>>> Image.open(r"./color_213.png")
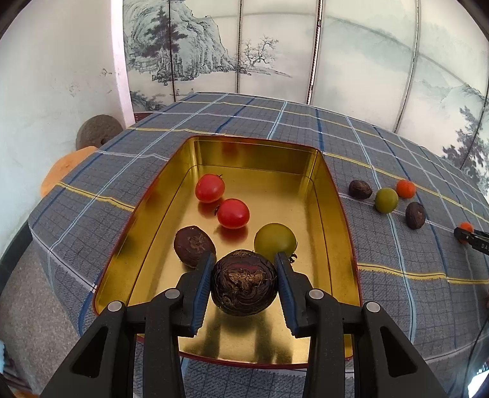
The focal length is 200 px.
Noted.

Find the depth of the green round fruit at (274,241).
15.5 cm

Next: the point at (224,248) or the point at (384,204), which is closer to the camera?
the point at (224,248)

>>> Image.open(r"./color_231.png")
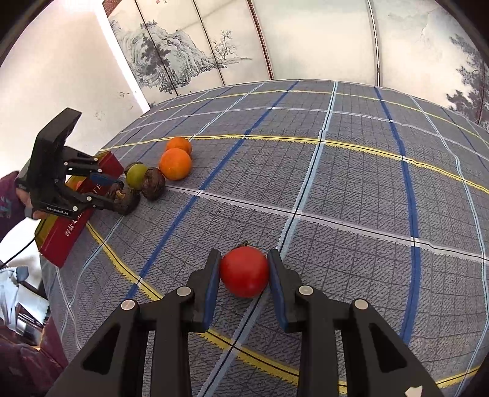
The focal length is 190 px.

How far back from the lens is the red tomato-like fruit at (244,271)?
9.9 cm

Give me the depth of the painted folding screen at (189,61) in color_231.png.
100.5 cm

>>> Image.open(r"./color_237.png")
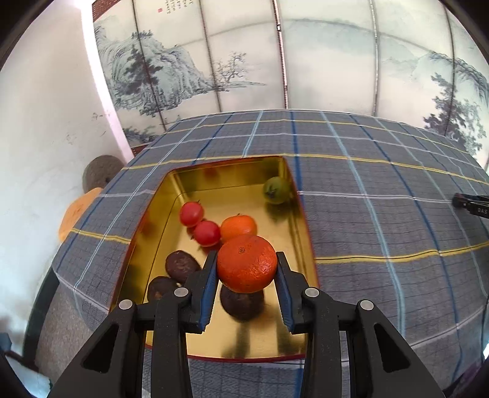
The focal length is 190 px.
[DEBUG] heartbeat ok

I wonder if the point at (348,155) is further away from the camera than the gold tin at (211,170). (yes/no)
yes

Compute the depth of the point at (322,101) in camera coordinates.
80.0 cm

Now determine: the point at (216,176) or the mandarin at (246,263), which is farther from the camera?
the point at (216,176)

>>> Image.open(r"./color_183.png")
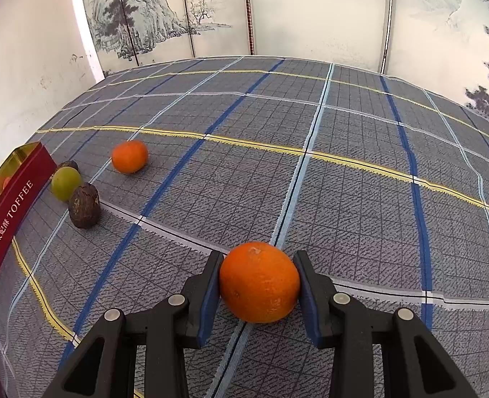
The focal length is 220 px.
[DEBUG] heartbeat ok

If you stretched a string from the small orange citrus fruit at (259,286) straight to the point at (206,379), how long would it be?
6.5 cm

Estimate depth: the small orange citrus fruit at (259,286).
8.4 cm

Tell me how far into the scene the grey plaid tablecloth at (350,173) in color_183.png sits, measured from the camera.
16.9 cm

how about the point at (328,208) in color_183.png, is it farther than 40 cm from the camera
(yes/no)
no

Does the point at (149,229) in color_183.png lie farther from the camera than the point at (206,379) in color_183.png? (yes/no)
yes

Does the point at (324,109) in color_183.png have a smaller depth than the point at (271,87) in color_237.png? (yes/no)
yes

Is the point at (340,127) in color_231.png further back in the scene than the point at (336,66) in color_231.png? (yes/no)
no

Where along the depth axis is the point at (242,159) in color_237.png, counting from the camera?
25.8 cm

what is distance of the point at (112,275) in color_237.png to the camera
19.9 cm

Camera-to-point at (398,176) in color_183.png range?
16.1 cm

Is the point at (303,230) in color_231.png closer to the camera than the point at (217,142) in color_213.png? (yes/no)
yes

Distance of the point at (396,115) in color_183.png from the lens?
23.0 cm

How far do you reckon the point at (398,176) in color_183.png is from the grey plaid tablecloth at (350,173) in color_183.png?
4.9 cm

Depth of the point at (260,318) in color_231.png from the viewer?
10.4 cm

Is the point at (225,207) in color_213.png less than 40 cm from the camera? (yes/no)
yes

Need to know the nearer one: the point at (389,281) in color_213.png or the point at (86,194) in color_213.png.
the point at (389,281) in color_213.png

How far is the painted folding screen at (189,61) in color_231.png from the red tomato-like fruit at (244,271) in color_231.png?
146.5 cm

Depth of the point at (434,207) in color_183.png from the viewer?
13.5 cm

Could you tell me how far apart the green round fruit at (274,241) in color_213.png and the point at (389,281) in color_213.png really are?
13.9 cm

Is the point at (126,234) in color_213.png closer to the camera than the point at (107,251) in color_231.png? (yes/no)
yes

